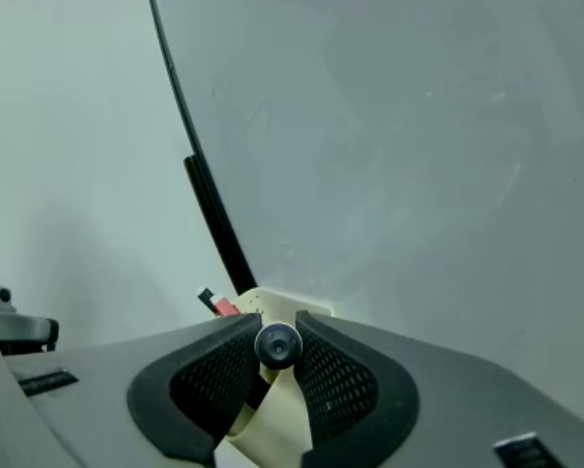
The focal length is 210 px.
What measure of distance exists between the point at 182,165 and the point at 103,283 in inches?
16.38

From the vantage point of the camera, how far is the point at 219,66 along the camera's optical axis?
128 millimetres

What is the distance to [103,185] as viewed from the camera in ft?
1.513

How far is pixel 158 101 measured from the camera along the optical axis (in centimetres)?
55.7

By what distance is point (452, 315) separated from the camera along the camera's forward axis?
0.085 meters

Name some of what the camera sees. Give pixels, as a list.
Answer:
- marker (276,342)

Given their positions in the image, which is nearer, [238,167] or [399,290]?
[399,290]

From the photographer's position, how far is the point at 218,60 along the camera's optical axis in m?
0.126

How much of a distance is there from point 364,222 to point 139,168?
66.8 centimetres

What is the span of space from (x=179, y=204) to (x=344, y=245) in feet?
2.009

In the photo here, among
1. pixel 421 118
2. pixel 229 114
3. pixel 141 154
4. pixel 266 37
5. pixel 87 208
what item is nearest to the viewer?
pixel 421 118

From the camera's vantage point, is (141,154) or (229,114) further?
(141,154)

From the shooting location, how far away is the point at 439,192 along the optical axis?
0.234 feet

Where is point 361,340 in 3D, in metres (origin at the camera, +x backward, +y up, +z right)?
(-0.076, -0.040, 0.026)

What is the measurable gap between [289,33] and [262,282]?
20.7 cm

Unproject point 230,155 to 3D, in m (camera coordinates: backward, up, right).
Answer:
(-0.166, 0.065, -0.051)

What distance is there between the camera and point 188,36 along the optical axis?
14.0 cm

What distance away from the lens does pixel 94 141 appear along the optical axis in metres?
0.441
